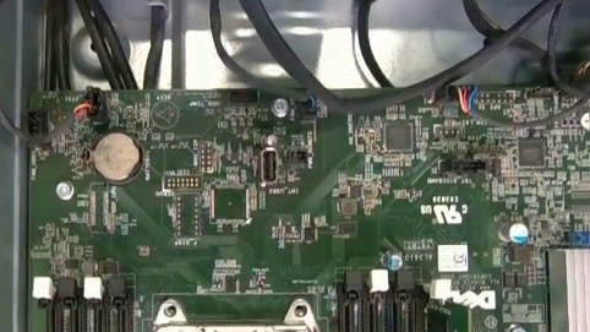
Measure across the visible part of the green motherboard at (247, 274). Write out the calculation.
True size: about 23.1 cm
Opposite edges: (30, 271), (580, 281)
Size in the image = sqrt((580 - 30)^2 + (281 - 271)^2) = 550 px
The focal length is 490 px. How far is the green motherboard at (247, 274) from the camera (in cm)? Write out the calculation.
Distance = focal length * true size / size in the image = 490 * 23.1 / 550 = 20.6 cm
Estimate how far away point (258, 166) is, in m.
0.212
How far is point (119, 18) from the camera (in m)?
0.233
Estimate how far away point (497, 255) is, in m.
0.209
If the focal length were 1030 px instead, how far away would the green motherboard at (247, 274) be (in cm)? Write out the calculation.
Distance = focal length * true size / size in the image = 1030 * 23.1 / 550 = 43.3 cm
